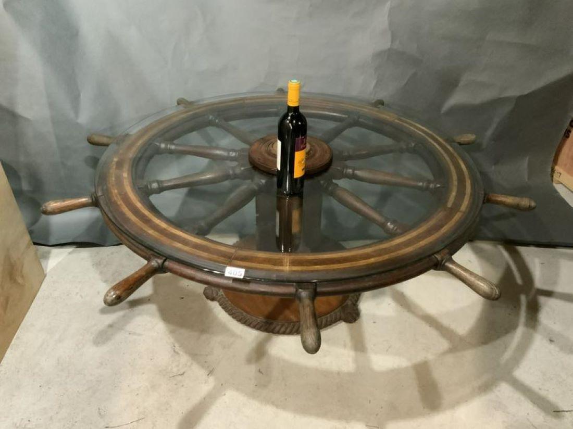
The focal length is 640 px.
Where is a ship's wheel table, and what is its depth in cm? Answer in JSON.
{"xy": [241, 215], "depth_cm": 158.6}
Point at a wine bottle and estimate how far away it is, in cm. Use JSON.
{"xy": [291, 144], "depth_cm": 149.3}
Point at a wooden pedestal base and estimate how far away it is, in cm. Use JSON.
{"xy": [282, 310], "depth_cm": 206.6}
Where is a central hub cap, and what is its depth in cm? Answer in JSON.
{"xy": [269, 154], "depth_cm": 169.3}
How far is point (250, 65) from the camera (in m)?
2.184
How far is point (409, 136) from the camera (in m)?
1.829
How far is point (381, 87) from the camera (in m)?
2.241
